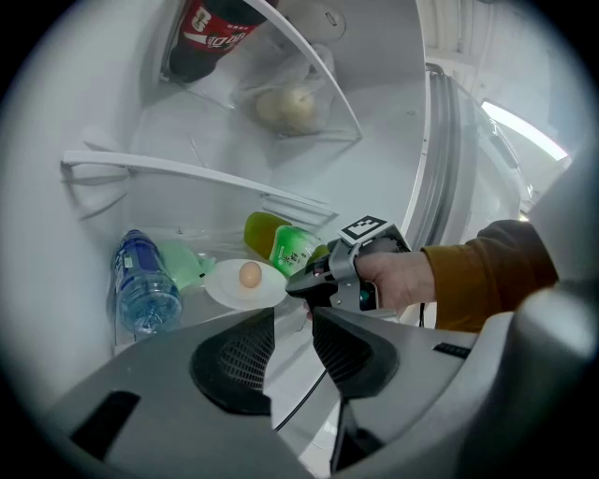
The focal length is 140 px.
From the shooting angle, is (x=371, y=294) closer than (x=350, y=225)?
Yes

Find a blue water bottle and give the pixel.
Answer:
(140, 286)

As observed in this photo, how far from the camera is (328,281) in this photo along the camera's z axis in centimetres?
19.1

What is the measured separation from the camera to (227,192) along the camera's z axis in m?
0.384

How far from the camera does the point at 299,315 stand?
31.8cm

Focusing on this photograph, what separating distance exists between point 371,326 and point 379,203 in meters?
0.294

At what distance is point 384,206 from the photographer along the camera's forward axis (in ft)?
0.918

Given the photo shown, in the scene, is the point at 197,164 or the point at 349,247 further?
the point at 197,164

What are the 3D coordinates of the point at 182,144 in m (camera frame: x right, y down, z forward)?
(-0.269, -0.223, 0.239)

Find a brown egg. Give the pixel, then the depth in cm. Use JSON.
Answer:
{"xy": [248, 274], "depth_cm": 23.5}

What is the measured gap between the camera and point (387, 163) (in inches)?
10.36

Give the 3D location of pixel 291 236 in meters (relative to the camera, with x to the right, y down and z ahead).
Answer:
(-0.013, -0.007, 0.300)

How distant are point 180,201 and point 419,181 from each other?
0.557m

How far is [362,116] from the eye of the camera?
0.276 metres

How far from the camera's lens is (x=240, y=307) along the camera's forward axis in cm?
18.2

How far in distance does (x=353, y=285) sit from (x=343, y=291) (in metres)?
0.012

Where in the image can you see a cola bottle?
(206,33)

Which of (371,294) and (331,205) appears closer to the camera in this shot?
(371,294)

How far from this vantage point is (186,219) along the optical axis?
0.320 m

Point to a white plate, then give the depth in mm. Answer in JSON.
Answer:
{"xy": [225, 290], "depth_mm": 204}

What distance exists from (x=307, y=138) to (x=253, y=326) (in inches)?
18.37
